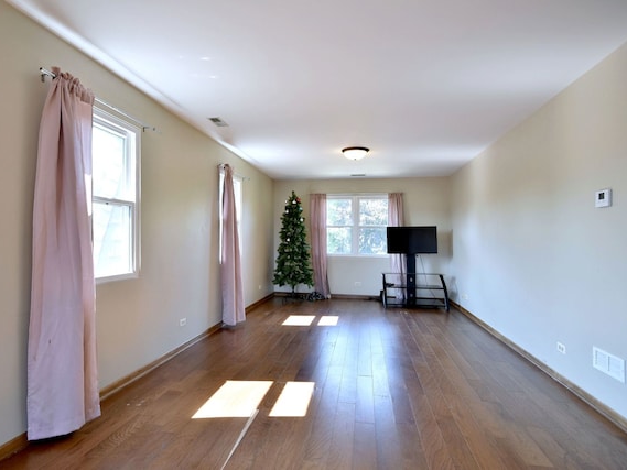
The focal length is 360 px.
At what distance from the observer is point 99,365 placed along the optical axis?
2669 mm

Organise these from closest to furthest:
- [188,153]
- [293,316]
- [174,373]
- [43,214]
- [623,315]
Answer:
[43,214] → [623,315] → [174,373] → [188,153] → [293,316]

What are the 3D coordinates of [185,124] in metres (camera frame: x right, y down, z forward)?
(-1.43, -1.23, 3.97)

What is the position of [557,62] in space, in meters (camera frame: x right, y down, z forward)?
(1.78, -1.26, 2.68)

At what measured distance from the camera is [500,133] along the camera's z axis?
4422 millimetres

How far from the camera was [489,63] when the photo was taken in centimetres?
269

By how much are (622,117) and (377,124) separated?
213 centimetres

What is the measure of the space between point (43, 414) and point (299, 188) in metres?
6.20

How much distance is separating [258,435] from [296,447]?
0.28 metres

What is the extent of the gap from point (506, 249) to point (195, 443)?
13.0 feet

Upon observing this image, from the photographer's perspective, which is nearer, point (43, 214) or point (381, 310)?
point (43, 214)

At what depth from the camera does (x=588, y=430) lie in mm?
2359

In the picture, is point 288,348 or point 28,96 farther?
point 288,348

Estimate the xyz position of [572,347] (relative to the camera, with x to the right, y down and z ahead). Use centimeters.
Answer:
(212, 92, 302)

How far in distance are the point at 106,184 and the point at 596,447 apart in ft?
12.4

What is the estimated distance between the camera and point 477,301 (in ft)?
18.1

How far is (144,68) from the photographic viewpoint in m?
2.73

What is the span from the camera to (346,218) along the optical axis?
7.72 m

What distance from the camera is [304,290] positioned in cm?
770

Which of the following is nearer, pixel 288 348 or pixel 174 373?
pixel 174 373

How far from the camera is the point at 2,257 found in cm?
193

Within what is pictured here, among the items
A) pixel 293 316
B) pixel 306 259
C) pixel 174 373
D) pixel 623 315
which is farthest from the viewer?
pixel 306 259

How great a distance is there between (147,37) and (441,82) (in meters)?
2.24
